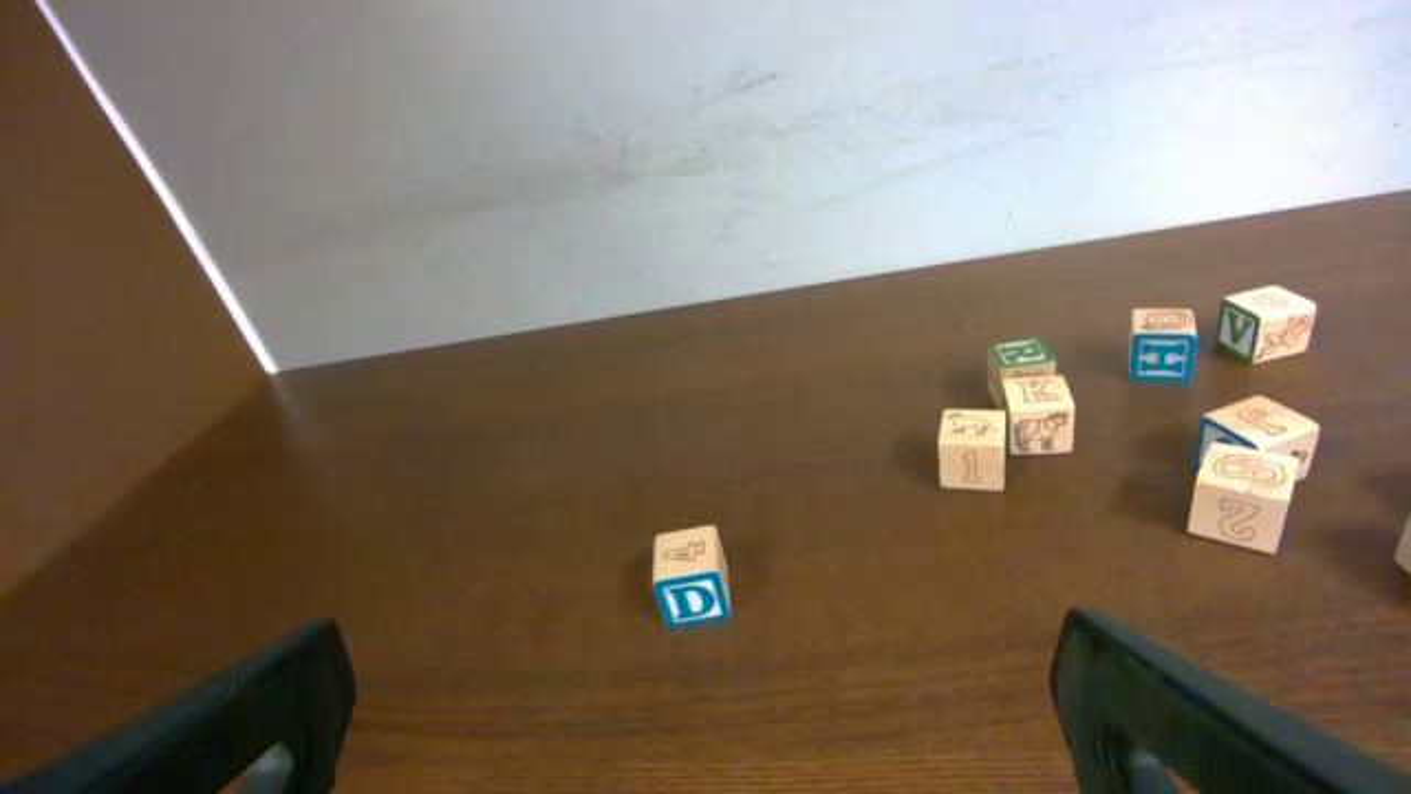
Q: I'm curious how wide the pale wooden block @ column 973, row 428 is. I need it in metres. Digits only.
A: 0.030
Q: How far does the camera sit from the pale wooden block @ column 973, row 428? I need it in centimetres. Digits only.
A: 35.0
